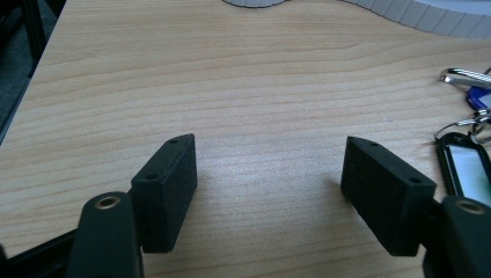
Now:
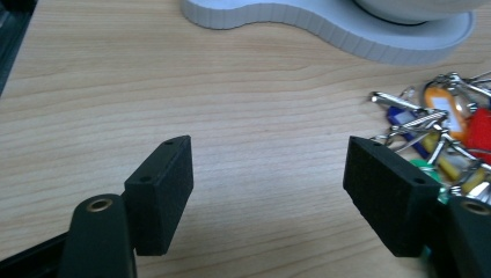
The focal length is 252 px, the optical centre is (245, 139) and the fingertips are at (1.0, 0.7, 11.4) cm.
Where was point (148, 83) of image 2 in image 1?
[178, 66]
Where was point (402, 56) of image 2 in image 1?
[483, 26]
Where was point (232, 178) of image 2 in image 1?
[272, 172]
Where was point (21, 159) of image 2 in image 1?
[44, 147]
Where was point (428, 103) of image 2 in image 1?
out of view
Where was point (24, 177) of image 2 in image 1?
[46, 166]
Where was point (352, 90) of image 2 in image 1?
[418, 70]
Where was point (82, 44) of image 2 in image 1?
[111, 29]
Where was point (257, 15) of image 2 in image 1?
out of view
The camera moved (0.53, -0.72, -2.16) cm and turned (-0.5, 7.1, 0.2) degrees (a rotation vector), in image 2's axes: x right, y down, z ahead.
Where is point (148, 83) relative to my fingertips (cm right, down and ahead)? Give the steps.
In image 1: (178, 66)
Lens distortion: small
With the camera's turn undone = (178, 66) rotated by (0.5, -7.1, -0.2) degrees = (143, 61)
Disparity in y = 61 − 83 = -22 px
Pixels from centre = 61 − 139 = -78 px
Depth = (focal length × move down − pixels from centre × move ahead) ÷ disparity = (252 × (-0.72) − (-78) × (-2.16)) ÷ (-22) = (-181.44 − 168.48) ÷ (-22) = -349.92 ÷ (-22) = 15.9 cm
Right of the camera = (x − centre x) × depth ÷ focal length = (148 − 245) × 15.9 ÷ 252 = -6.1 cm
Down from the camera = (y − centre y) × depth ÷ focal length = (83 − 139) × 15.9 ÷ 252 = -3.5 cm
From the fingertips = (right, down, depth) − fingertips = (-6.1, -3.5, 15.9) − (1.0, 0.7, 11.4) = (-7.1, -4.2, 4.5) cm
Between the fingers? no
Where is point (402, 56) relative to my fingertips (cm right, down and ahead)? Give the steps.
In image 1: (483, 26)
Lens distortion: small
With the camera's turn undone = (483, 26) rotated by (0.5, -7.1, -0.2) degrees = (430, 34)
Disparity in x = 430 − 402 = 28 px
Pixels from centre = 430 − 245 = 185 px
Depth = (focal length × move right − pixels from centre × move ahead) ÷ disparity = (252 × 0.53 − 185 × (-2.16)) ÷ 28 = (133.56 − (-399.6)) ÷ 28 = 533.16 ÷ 28 = 19.0 cm
Right of the camera = (x − centre x) × depth ÷ focal length = (402 − 245) × 19.0 ÷ 252 = 11.8 cm
Down from the camera = (y − centre y) × depth ÷ focal length = (56 − 139) × 19.0 ÷ 252 = -6.3 cm
From the fingertips = (right, down, depth) − fingertips = (11.8, -6.3, 19.0) − (1.0, 0.7, 11.4) = (10.8, -7.0, 7.6) cm
Between the fingers? no
